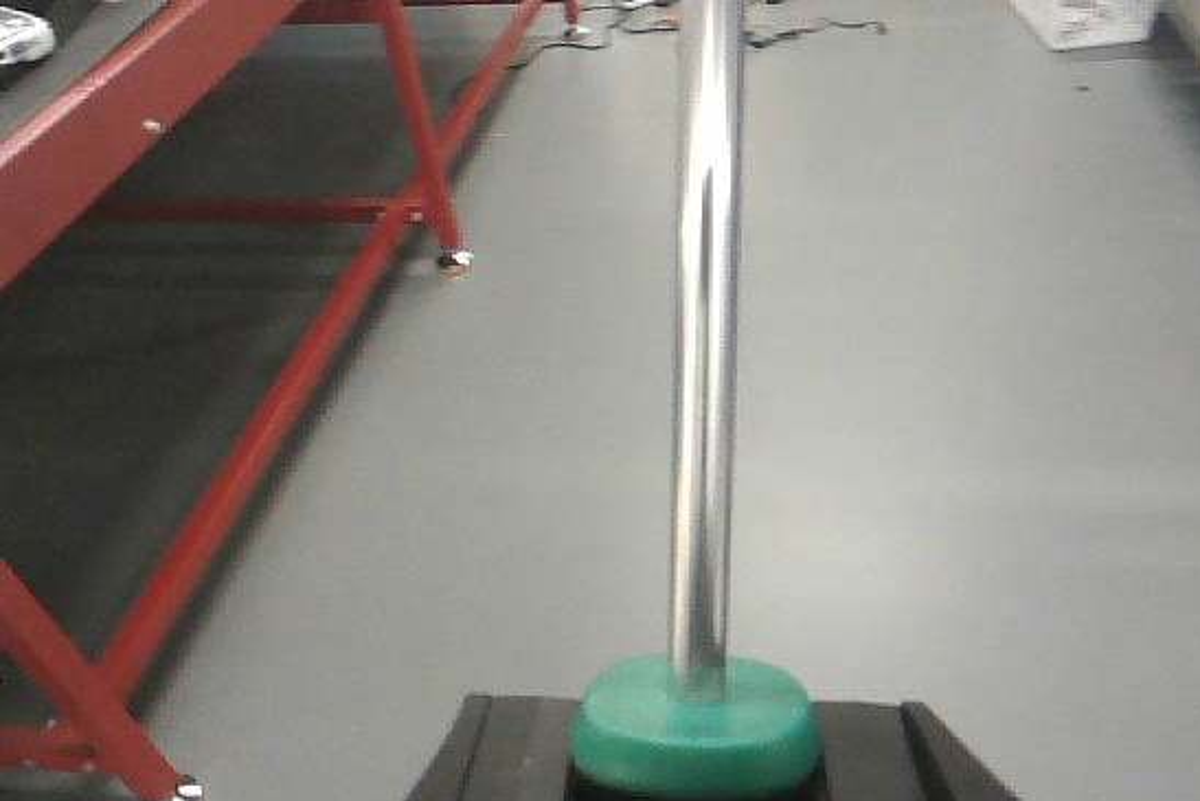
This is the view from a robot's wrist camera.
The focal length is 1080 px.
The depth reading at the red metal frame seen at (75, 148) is 44.6 inches.
